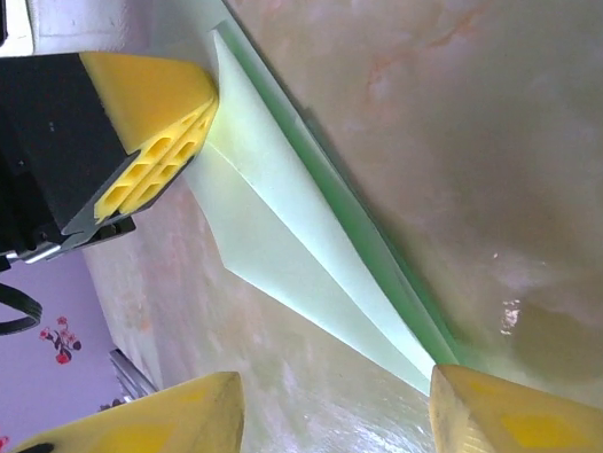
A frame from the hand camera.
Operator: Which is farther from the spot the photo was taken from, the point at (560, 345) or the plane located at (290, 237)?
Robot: the plane located at (290, 237)
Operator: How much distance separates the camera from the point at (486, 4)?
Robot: 7.6 cm
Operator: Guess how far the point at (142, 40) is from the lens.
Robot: 21.5 cm
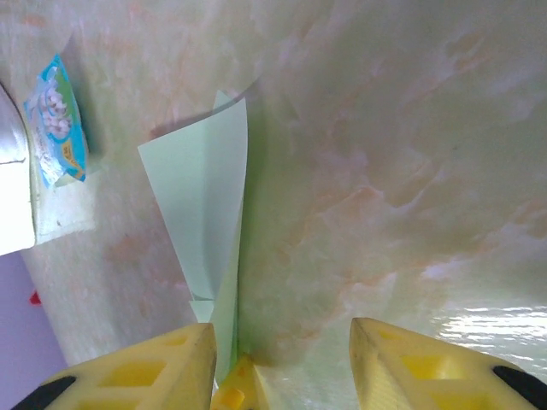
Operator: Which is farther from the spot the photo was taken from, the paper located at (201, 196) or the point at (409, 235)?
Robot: the paper located at (201, 196)
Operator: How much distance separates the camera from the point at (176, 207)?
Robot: 20.8 cm
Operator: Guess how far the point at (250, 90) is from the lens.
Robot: 14.4 cm
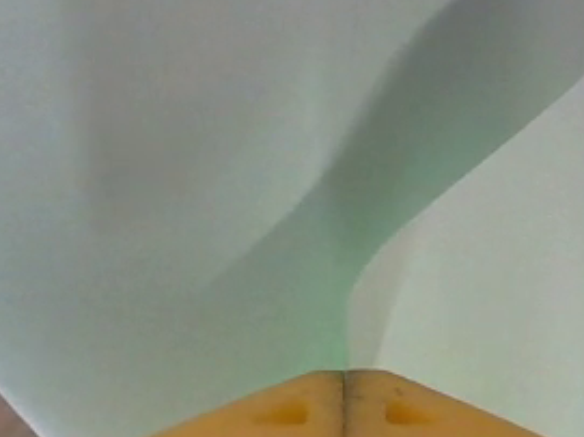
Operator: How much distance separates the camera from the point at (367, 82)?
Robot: 11.5 cm
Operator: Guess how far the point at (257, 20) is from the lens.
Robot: 10.9 cm
